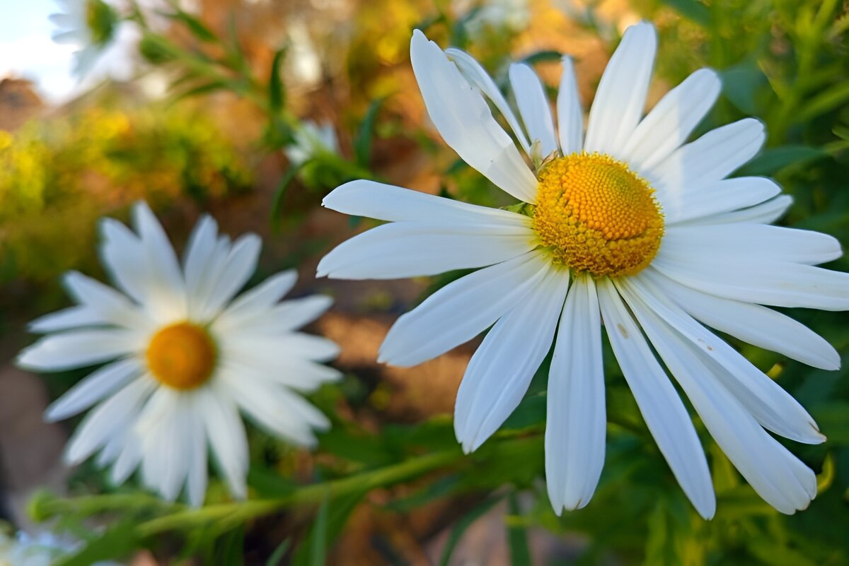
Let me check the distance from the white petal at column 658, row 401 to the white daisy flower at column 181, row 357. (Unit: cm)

Around 12.3 cm.

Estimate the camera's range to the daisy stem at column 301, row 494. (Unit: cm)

Around 14.4 cm.

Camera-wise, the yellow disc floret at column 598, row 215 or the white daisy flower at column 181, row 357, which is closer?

The yellow disc floret.

